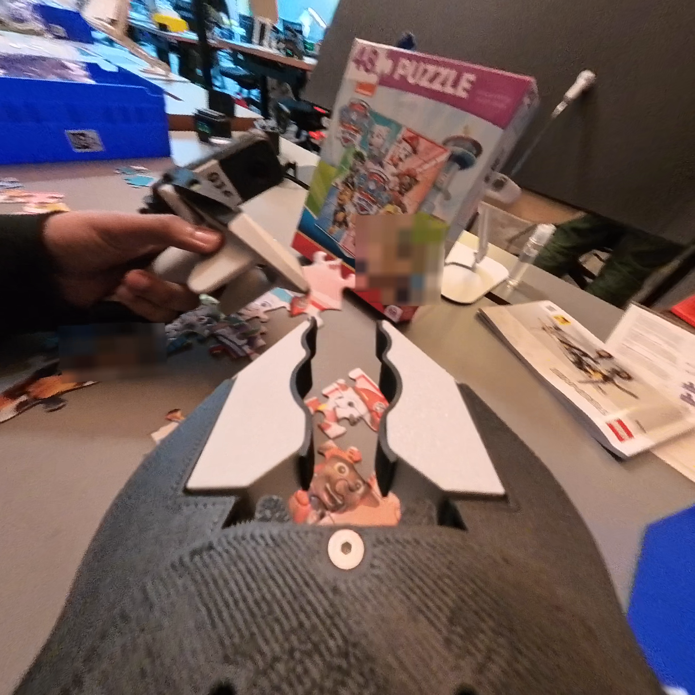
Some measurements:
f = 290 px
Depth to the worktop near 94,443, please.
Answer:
19.0 cm.
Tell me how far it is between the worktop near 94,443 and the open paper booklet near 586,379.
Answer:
42.6 cm.
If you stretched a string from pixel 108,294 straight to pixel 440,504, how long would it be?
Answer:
26.3 cm.
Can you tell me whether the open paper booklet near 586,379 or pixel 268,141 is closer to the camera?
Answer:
Pixel 268,141.
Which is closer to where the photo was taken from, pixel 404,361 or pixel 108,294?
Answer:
Pixel 404,361.
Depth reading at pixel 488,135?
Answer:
23.0 cm.
